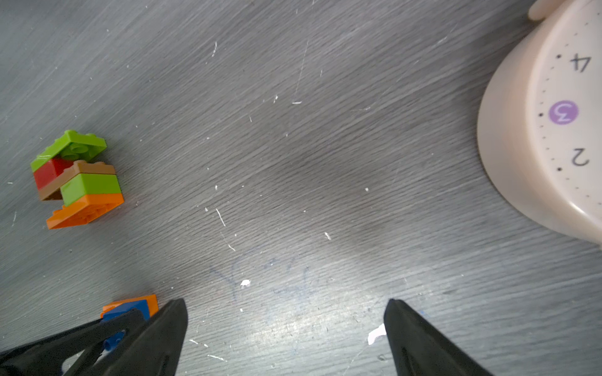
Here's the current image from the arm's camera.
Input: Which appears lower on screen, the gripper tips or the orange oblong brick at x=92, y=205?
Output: the gripper tips
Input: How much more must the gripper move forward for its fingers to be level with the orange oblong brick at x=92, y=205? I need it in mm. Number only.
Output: 104
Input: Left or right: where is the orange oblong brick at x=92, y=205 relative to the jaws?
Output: left
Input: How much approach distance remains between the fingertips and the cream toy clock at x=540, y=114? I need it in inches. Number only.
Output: 1.5
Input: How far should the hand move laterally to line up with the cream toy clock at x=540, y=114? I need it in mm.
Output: right 112
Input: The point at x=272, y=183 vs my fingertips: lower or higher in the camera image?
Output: higher
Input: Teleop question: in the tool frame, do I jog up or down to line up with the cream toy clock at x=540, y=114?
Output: up
